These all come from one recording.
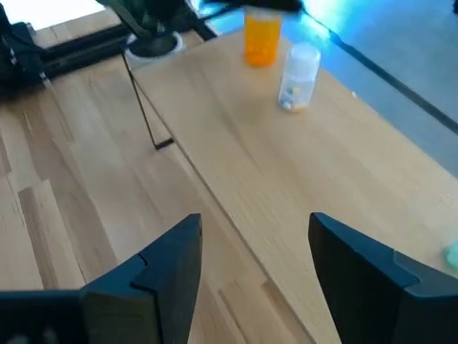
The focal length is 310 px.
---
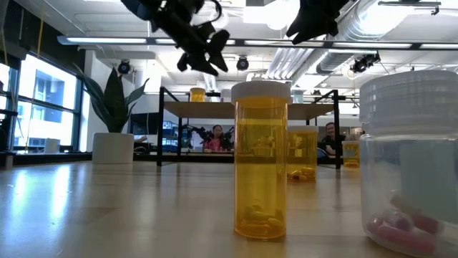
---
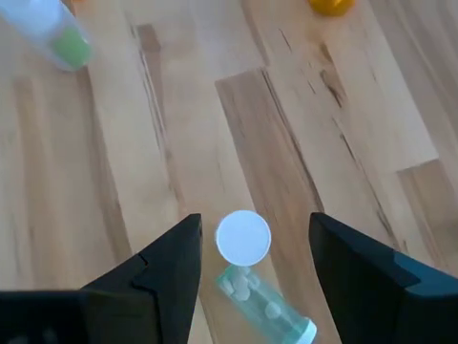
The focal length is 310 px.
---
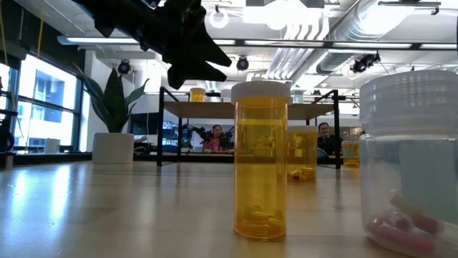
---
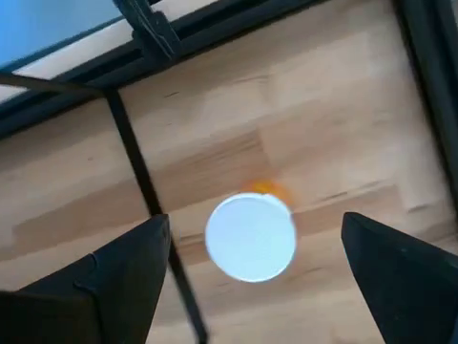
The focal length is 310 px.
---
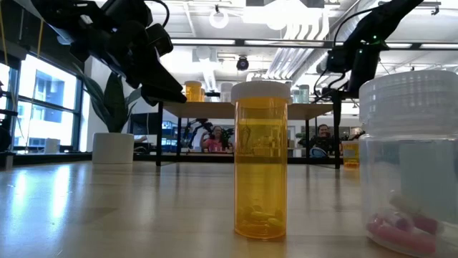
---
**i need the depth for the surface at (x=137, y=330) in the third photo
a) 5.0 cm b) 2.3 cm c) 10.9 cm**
a

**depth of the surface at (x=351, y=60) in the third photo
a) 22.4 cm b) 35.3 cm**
a

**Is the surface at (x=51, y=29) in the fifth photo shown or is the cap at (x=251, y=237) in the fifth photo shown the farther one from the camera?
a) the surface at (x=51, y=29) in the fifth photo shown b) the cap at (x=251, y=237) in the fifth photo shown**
a

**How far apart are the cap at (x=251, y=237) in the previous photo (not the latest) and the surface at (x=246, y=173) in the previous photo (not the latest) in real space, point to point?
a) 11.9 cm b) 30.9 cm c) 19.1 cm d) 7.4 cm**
d

